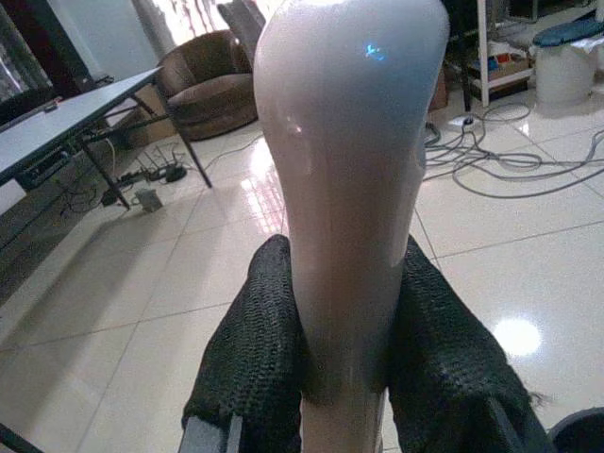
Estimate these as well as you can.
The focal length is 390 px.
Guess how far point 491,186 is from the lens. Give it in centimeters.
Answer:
It's about 117.0 cm away.
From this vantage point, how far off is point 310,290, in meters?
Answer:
Roughly 0.063 m from the viewpoint.
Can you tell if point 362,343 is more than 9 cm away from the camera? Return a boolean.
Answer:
False
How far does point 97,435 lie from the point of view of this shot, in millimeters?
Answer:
It's about 896 mm away.
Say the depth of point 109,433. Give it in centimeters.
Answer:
Close to 89.0 cm.
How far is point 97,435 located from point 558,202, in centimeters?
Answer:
Approximately 131.3 cm.
